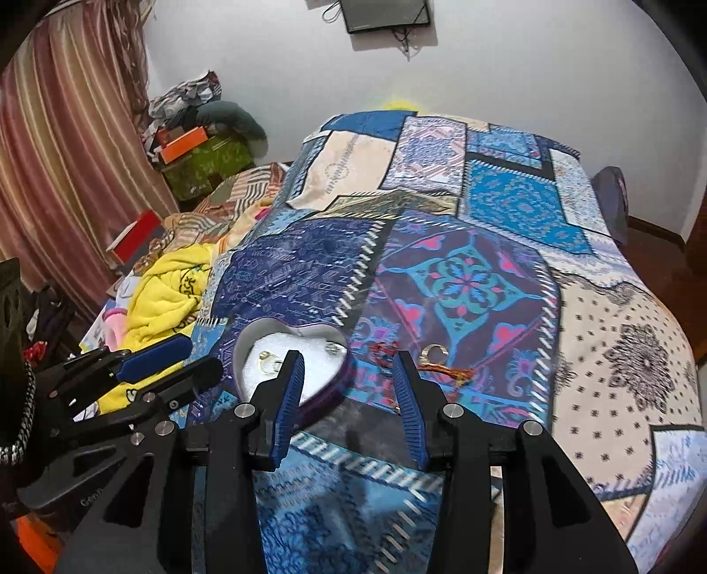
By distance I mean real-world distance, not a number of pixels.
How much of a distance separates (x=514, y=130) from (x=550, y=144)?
0.363ft

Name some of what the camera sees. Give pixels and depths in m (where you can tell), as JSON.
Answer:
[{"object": "red thread bracelet", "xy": [385, 351]}, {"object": "gold ring", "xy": [435, 351]}, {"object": "tin", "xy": [241, 358], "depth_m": 0.218}, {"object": "patchwork bedspread", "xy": [477, 274], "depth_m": 0.250}]

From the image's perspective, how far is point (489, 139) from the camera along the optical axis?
0.523m

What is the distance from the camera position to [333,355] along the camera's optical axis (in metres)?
0.208

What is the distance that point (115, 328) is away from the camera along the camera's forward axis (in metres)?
0.515

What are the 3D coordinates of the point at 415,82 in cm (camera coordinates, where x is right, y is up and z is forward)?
(34.2, 101.9, 100.6)

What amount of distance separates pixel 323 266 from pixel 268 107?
1557mm

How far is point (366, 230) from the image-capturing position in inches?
12.31

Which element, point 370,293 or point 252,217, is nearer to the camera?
point 370,293

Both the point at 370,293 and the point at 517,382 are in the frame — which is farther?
the point at 370,293

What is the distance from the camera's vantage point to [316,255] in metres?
0.313

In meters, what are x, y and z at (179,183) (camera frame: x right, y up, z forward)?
(-1.039, 0.683, 1.392)

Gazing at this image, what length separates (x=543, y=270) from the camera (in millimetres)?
245

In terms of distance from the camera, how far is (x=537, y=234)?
1.185 feet

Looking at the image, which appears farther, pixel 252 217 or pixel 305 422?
pixel 252 217

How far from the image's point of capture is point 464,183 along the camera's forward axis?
0.495 meters

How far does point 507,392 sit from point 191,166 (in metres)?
1.688

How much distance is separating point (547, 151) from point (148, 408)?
2.650 feet
